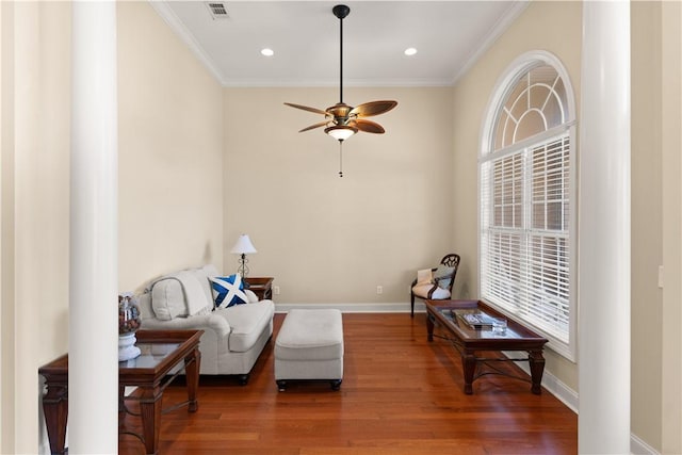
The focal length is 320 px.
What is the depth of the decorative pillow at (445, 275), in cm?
451.8
